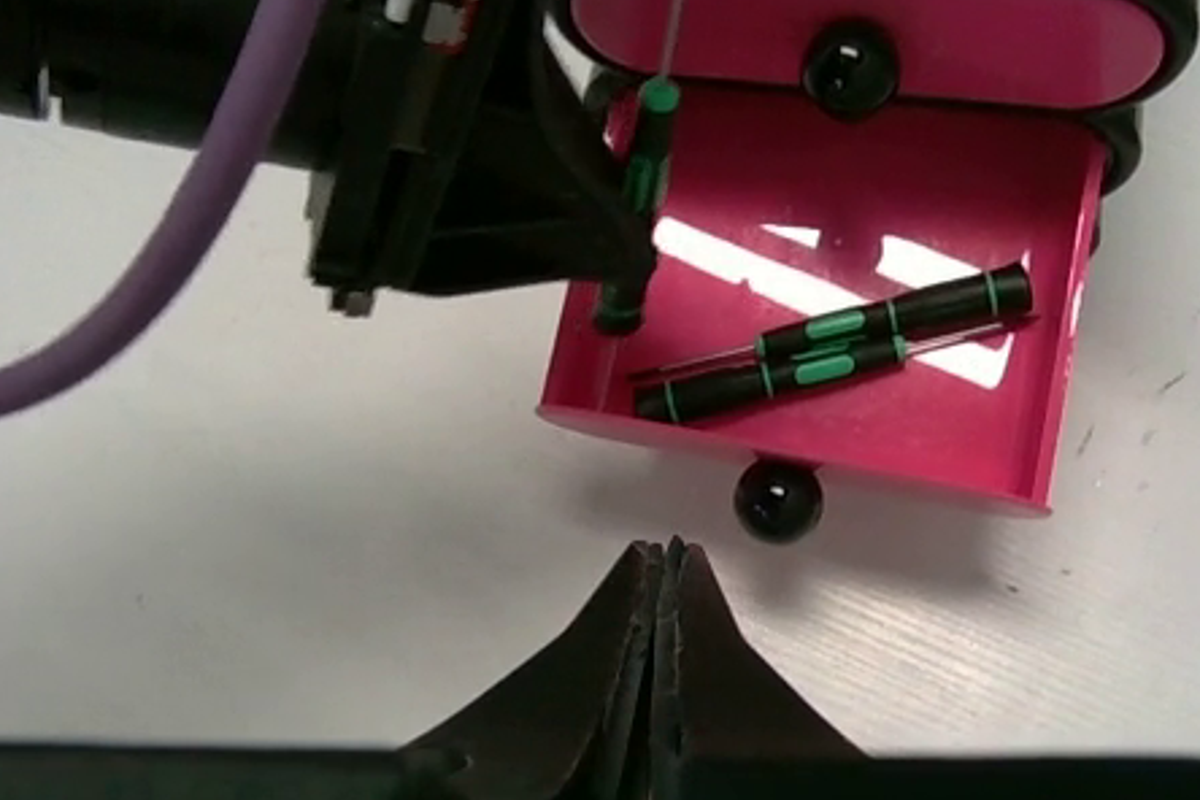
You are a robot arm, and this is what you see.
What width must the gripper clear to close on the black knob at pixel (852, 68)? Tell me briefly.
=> The real-world width of the black knob at pixel (852, 68) is close to 28 mm.
